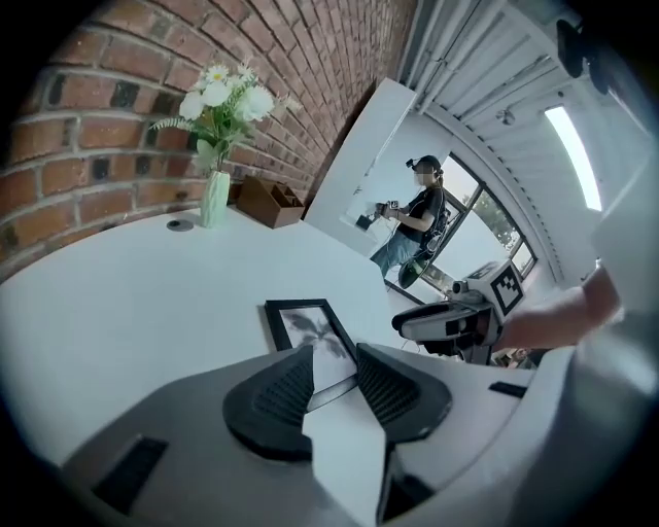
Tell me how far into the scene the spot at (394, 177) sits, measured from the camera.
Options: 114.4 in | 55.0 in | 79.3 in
79.3 in
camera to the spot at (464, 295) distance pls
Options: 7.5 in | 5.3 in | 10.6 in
7.5 in
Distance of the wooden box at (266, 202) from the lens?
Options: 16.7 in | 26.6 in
16.7 in
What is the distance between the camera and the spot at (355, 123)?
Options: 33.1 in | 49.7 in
33.1 in
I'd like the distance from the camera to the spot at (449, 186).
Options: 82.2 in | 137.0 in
82.2 in
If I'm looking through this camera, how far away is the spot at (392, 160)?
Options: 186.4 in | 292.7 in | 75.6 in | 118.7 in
75.6 in
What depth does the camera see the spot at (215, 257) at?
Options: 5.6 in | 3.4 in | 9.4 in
9.4 in
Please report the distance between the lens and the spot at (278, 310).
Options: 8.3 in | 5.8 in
8.3 in
